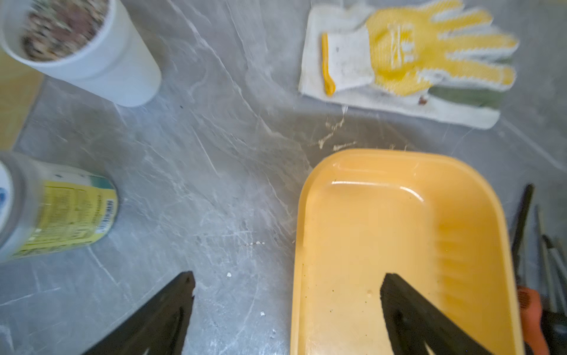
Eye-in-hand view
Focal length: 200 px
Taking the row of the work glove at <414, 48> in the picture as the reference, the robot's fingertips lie below it.
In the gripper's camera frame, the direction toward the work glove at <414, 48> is up.
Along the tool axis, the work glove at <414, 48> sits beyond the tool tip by 205mm.
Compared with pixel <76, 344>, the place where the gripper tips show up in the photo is higher.
